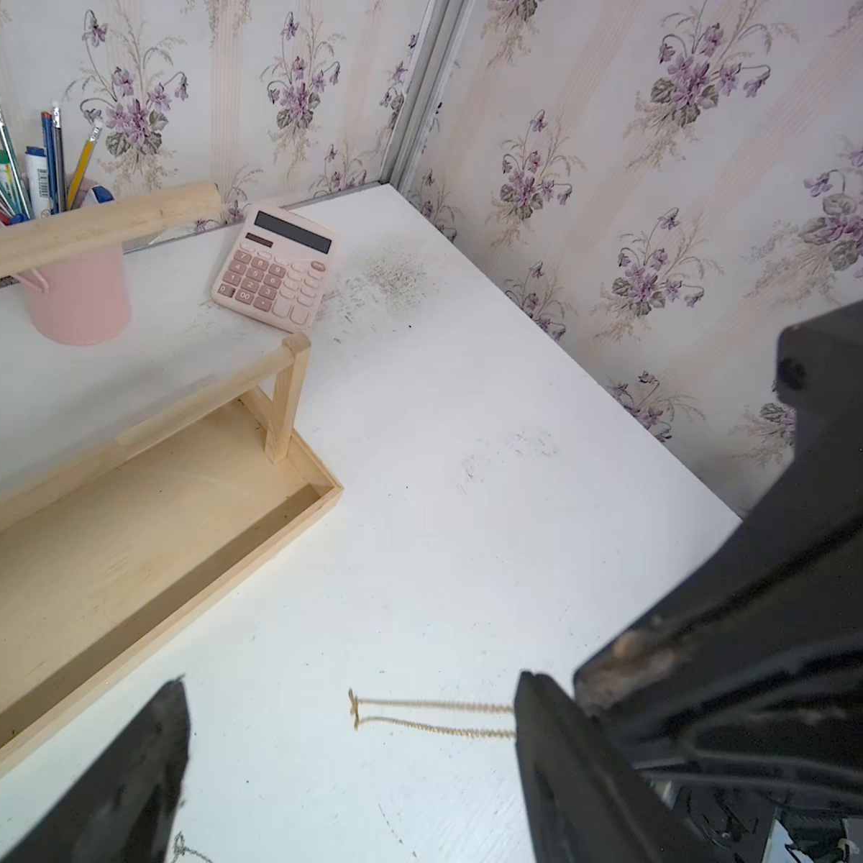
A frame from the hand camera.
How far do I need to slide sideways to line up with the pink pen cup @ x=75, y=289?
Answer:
Left by 25.1 centimeters.
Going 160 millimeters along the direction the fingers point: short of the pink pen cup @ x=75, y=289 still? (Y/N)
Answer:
Y.
